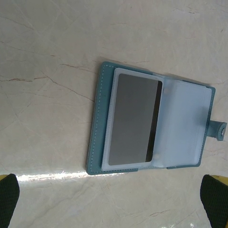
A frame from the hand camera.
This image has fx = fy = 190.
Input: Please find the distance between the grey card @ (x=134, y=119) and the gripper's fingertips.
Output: ~9.5 cm
